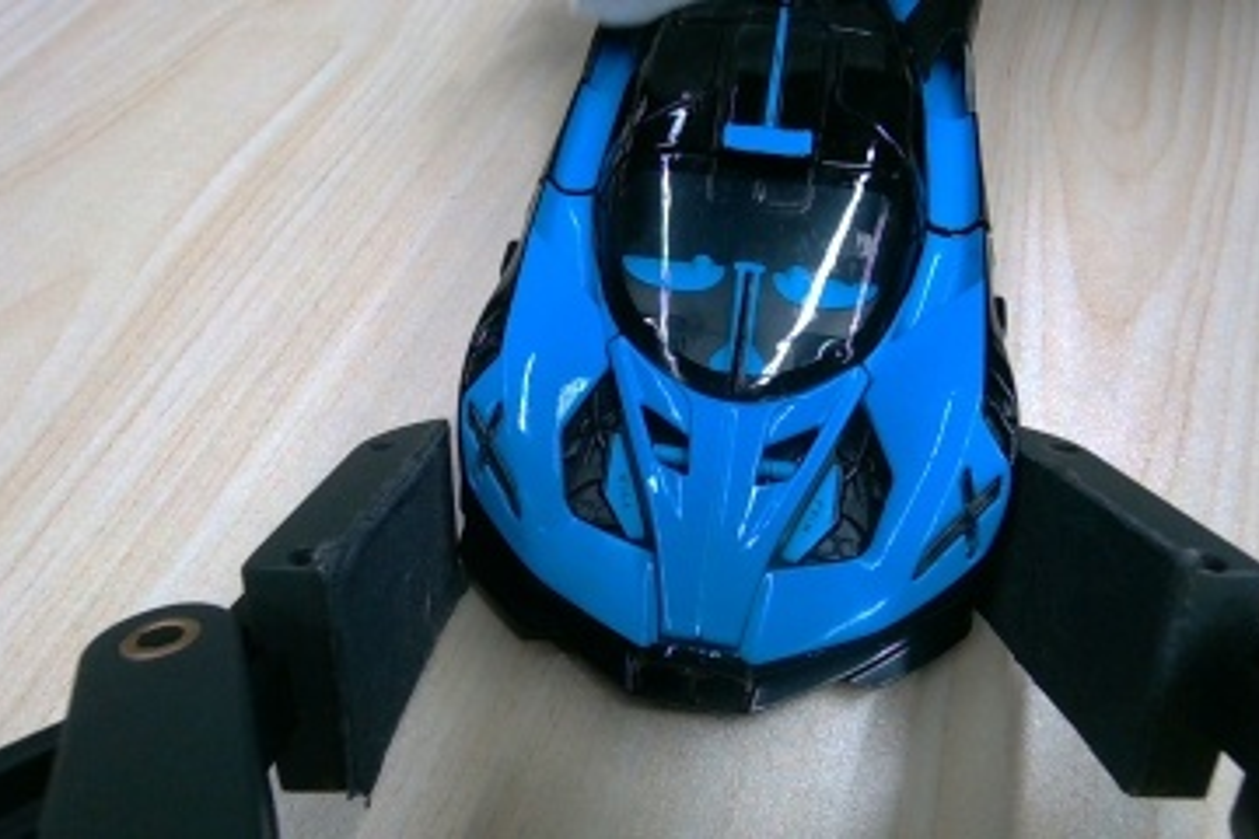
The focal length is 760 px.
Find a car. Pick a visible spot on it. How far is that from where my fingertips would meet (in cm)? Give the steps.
Where the fingertips would meet: pixel (708, 470), depth ≈ 11.4 cm
Car: pixel (739, 407), depth ≈ 8.0 cm
Ahead = object depth - fingertip depth = 8.0 - 11.4 = -3.4 cm
Right of the fingertips ≈ 0.1 cm
Down from the fingertips ≈ -0.9 cm
Distance = sqrt(ahead^2 + right^2 + down^2) = sqrt((-3.4)^2 + 0.1^2 + (-0.9)^2) = 3.5 cm
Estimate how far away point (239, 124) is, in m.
0.151
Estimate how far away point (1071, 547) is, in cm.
7.3
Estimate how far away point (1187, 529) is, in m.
0.066
